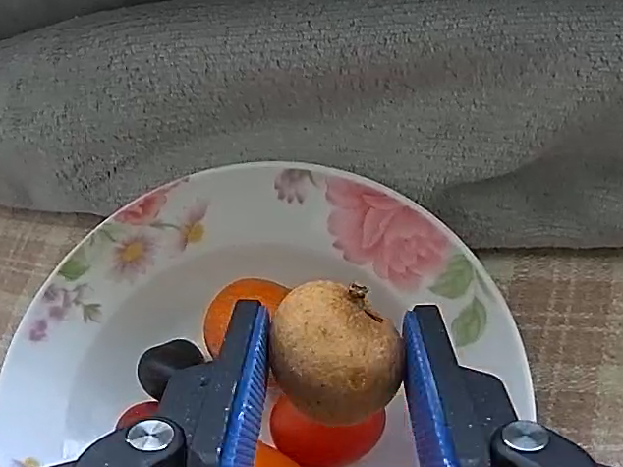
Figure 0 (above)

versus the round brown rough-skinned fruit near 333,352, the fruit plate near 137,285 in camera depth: farther
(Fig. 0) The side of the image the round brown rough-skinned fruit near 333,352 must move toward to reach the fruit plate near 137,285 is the left.
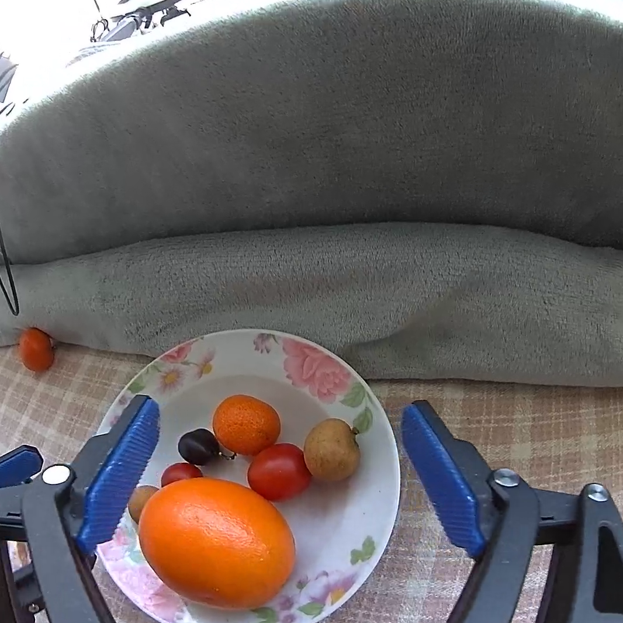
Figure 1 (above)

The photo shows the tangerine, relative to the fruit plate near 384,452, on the left.
